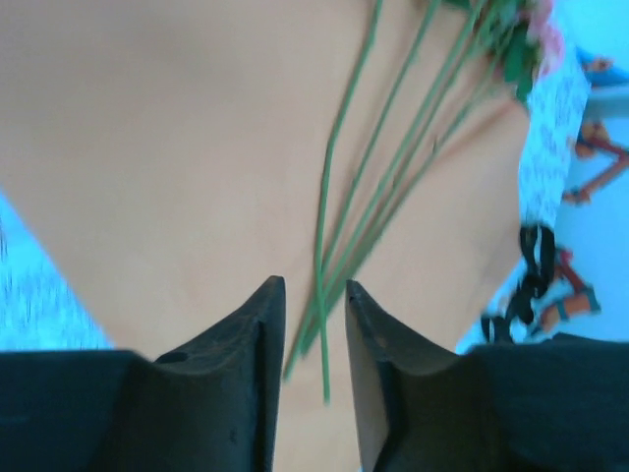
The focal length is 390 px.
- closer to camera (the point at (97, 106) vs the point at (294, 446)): the point at (97, 106)
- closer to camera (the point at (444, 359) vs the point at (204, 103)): the point at (444, 359)
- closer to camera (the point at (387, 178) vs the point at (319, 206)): the point at (319, 206)
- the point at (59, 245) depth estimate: 20 cm
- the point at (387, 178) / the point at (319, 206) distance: 9 cm
